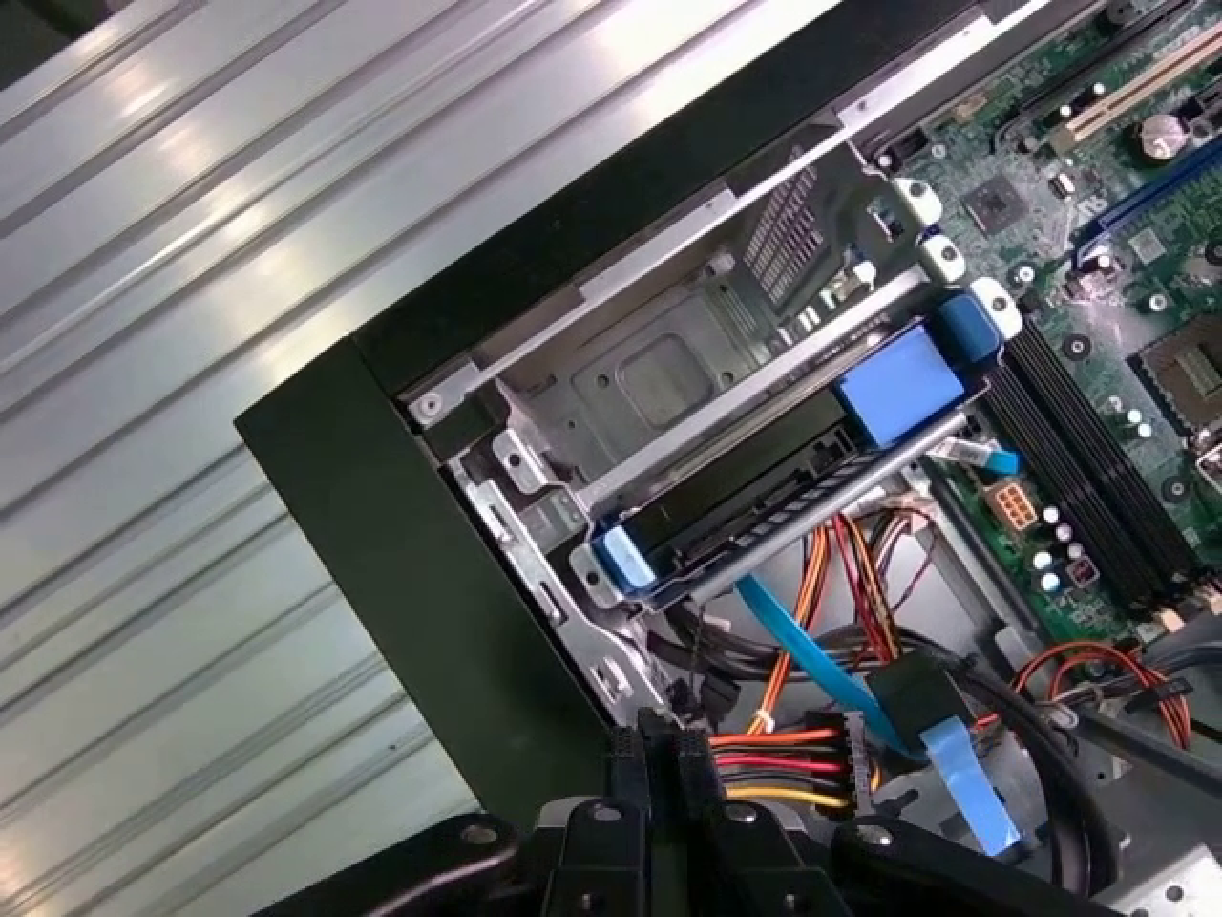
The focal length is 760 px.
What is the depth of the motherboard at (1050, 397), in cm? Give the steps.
True span ~ 26.3 cm
Opposite edges: (1050, 41), (1050, 633)
Span in pixels = 633 - 41 = 592 px
Distance from the camera = focal length * true span / span in pixels = 760 * 26.3 / 592 = 33.8 cm
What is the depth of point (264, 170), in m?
0.362
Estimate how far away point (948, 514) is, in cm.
33.7
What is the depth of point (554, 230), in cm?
18.0
